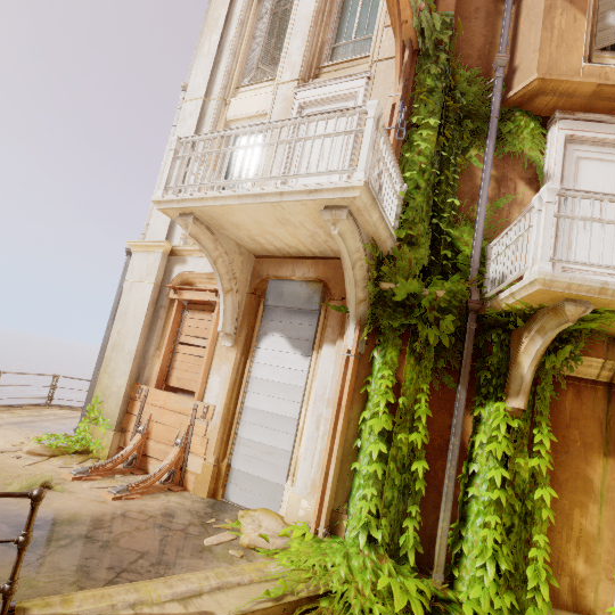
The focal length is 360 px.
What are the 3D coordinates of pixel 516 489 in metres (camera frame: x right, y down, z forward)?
(2.94, 2.57, 4.97)

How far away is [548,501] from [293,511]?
3.63m

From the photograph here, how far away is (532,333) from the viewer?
15.9ft

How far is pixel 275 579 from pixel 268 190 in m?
4.79

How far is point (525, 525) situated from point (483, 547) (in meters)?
0.70

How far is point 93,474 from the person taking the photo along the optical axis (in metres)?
6.22

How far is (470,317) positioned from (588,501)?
10.4 feet

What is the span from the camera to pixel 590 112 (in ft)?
21.3

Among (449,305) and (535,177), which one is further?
(535,177)

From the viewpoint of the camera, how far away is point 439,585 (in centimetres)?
450

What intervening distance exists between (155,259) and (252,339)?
3140mm

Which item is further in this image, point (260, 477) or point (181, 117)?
point (181, 117)

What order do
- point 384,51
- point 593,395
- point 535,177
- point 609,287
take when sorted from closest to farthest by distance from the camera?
point 609,287, point 593,395, point 535,177, point 384,51

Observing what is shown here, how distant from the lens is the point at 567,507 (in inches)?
205

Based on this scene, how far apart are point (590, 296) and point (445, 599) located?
13.9ft

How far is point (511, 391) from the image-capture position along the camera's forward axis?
516cm

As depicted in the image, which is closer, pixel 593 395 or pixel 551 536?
pixel 551 536

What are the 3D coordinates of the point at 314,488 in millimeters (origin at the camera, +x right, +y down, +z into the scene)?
(109, 2774, 5419)

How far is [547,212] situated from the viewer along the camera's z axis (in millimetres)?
4300

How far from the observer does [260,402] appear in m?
6.58

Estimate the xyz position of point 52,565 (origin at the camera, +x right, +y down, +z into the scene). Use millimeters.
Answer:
(-2616, 2656, 3597)

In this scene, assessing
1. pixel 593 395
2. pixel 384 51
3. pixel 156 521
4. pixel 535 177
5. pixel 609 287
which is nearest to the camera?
pixel 609 287

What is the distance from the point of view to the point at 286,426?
6.23 metres
